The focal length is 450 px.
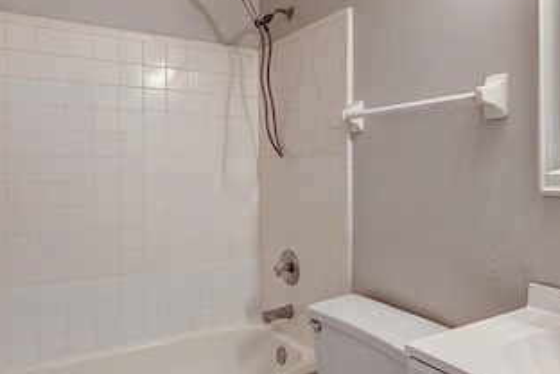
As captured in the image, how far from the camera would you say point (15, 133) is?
6.34ft

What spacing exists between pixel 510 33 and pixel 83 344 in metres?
2.08

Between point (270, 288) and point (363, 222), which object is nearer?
point (363, 222)

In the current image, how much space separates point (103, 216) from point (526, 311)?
68.3 inches

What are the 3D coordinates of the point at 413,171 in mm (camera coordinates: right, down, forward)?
(465, -57, 1550)

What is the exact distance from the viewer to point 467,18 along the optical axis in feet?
4.39

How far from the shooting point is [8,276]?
1942mm

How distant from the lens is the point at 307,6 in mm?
2053

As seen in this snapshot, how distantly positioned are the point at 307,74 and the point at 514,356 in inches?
56.5

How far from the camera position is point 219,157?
7.82ft

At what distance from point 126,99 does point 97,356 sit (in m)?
1.16

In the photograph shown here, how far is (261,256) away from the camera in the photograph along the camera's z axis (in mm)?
2489

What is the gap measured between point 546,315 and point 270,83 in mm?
1659

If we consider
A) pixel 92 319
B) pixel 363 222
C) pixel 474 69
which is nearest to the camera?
pixel 474 69

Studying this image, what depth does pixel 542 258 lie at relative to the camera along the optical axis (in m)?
1.17

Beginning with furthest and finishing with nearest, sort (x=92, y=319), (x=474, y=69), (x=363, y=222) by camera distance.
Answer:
(x=92, y=319) → (x=363, y=222) → (x=474, y=69)

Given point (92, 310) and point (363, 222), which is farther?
point (92, 310)

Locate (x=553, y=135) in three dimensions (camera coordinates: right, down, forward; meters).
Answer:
(0.70, -0.13, 1.12)

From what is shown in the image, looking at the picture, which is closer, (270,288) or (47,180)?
(47,180)

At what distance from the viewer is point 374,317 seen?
4.97 feet

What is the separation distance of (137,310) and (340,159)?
1197mm

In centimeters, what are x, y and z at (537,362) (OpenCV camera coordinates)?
(58, 39, 101)

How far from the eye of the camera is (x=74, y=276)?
2065mm
